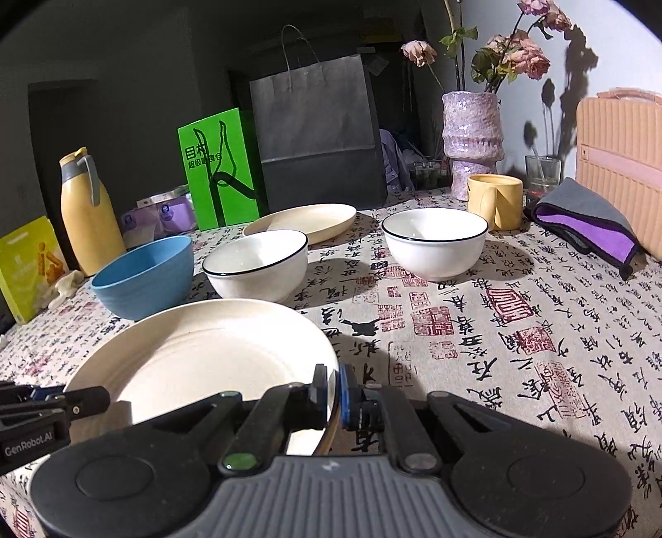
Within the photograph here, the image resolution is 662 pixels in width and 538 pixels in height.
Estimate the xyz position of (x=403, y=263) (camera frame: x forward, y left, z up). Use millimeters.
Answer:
(315, -75, 37)

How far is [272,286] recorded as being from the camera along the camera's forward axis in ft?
0.96

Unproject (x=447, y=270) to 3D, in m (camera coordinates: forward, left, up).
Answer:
(0.293, -0.116, 0.029)

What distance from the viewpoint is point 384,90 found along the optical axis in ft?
8.54

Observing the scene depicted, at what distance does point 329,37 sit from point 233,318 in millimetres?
4453

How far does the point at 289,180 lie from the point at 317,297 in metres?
0.41

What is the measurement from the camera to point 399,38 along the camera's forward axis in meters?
2.28

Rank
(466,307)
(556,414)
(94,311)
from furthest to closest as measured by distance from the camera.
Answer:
(94,311), (466,307), (556,414)

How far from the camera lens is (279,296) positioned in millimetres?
308

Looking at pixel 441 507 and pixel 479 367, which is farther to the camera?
pixel 479 367

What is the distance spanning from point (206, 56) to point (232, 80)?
29.18 inches

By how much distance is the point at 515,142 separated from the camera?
2.994 ft

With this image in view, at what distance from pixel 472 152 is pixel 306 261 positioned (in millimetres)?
468

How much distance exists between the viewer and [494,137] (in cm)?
50.9

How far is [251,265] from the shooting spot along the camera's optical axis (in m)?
0.37

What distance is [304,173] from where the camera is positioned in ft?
2.03

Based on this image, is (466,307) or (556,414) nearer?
(556,414)

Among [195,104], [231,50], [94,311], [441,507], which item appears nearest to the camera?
[441,507]

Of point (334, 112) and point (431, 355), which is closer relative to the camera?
point (431, 355)

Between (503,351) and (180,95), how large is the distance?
330.9 centimetres

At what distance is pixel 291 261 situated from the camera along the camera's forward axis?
287 mm

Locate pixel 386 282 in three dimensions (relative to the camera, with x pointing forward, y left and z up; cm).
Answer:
(33.9, -6.1, 1.9)

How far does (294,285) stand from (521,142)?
1.08 metres
